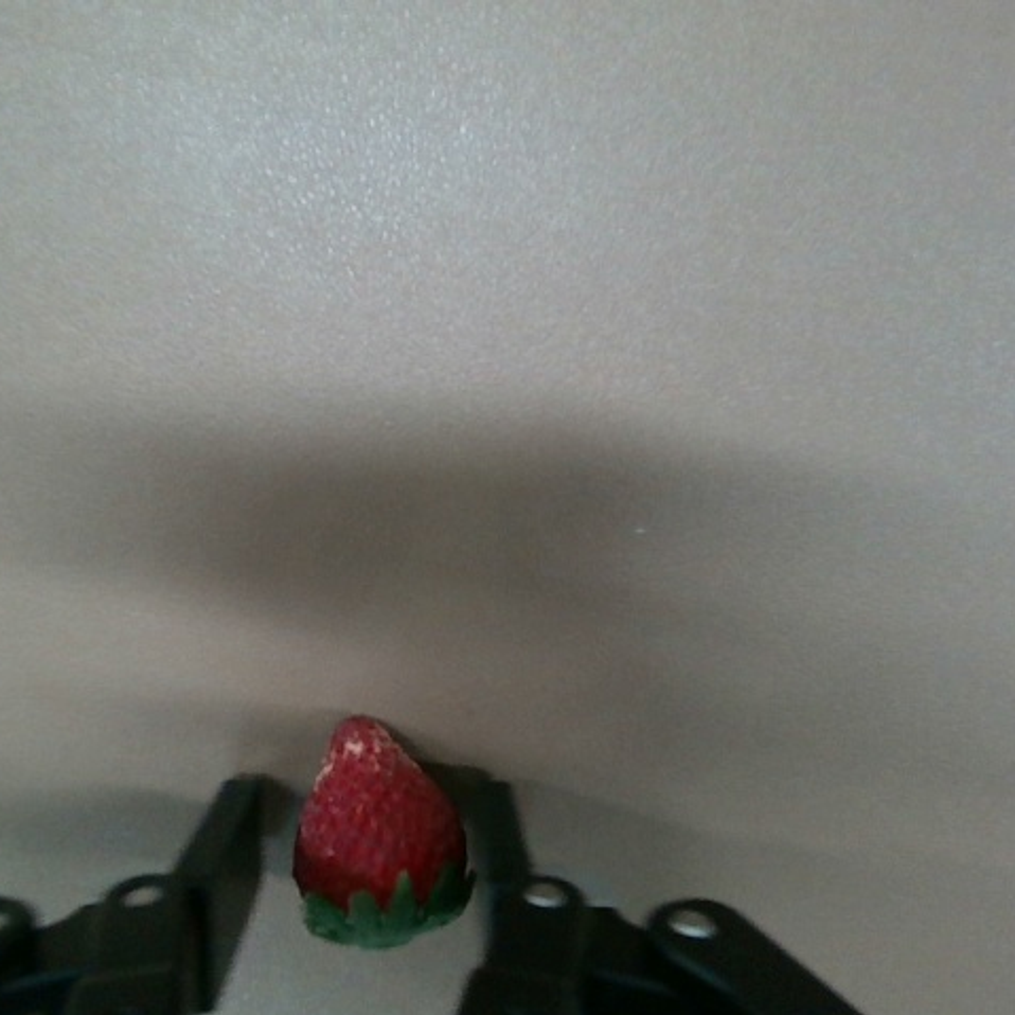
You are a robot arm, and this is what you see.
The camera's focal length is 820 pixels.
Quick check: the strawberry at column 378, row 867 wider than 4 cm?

No.

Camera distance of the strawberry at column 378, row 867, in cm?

12.7 cm.

